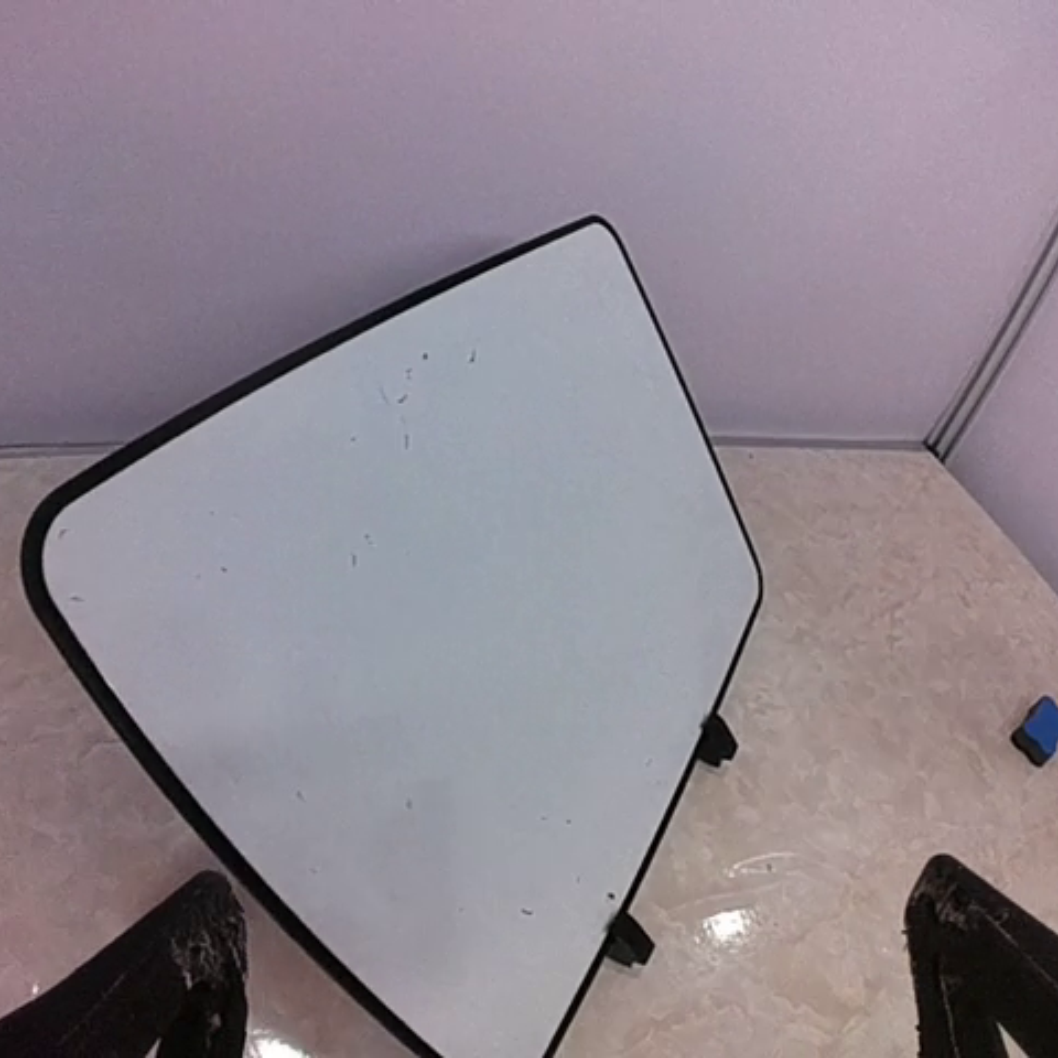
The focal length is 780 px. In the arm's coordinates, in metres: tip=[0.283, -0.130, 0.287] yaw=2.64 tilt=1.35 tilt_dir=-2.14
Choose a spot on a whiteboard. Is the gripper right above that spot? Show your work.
Whiteboard: at (408, 607)
Spot straight below the gripper: below the picture
Offset right in the picture ≈ -0.027 m
Offset up in the picture ≈ 0.159 m
Picture right, in the arm's axes = (cos(yaw), sin(yaw)) = (cos(2.64), sin(2.64)) = (-0.877, 0.481)
Picture up, in the arm's axes = (-sin(yaw), cos(yaw)) = (-0.481, -0.877)
Move = offset right · picture right + offset up · picture up = -0.027 · (-0.877, 0.481) + 0.159 · (-0.481, -0.877) = (-0.053, -0.152) m
Goal = tip + move = (0.283, -0.130) + (-0.053, -0.152) = (0.230, -0.282) m
Length of the move = √((-0.053)² + (-0.152)²) = 0.161 m
Lined up (within 0.02 m)? 0.161 ≥ 0.02, so no
